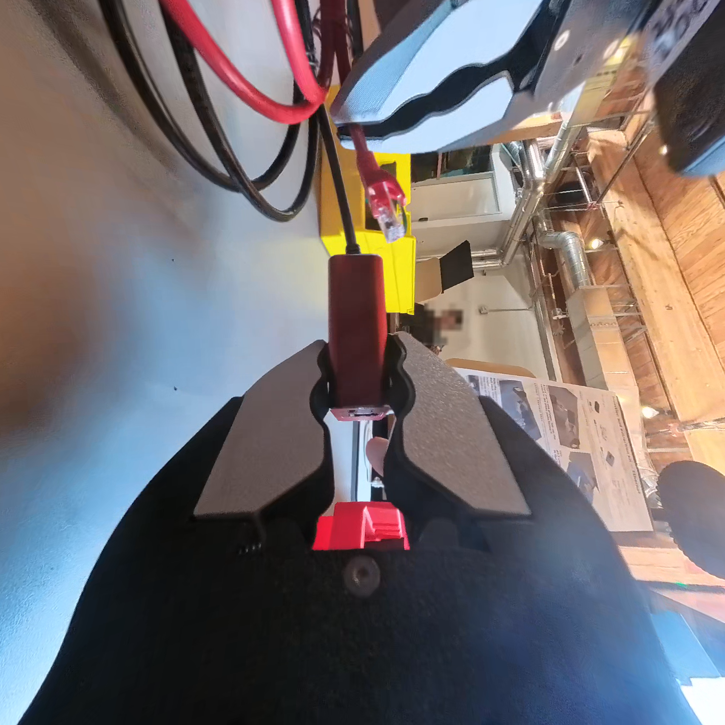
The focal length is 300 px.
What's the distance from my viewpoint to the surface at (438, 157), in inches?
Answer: 131.0
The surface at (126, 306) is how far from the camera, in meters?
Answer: 0.101
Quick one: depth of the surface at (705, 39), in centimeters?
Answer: 11.7
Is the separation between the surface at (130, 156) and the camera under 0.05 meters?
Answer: Nope.
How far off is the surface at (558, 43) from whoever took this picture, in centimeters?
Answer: 13.4
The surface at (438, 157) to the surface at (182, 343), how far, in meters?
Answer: 4.009
